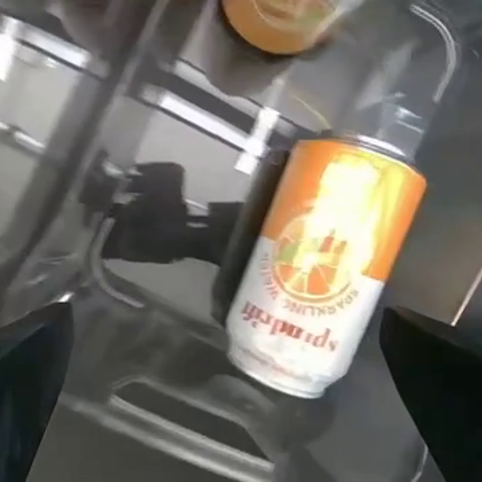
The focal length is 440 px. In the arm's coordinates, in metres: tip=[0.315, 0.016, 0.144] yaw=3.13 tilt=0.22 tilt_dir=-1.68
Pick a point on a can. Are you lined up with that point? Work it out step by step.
Can: at (351, 189)
Going straight down, the gripper lands at: (200, 237)
Offset right in the image: about 0.066 m
Offset up in the image: about 0.030 m
Image right, in the arm's axes = (cos(yaw), sin(yaw)) = (cos(3.13), sin(3.13)) = (-1.000, 0.012)
Image up, in the arm's axes = (-sin(yaw), cos(yaw)) = (-0.012, -1.000)
Move = offset right * image right + offset up * image up = 0.066 * (-1.000, 0.012) + 0.030 * (-0.012, -1.000) = (-0.066, -0.029) m
Goal = tip + move = (0.315, 0.016) + (-0.066, -0.029) = (0.249, -0.013) m
Length of the move = sqrt((-0.066)^2 + (-0.029)^2) = 0.072 m
Lined up (within 0.02 m)? 0.072 >= 0.02, so no
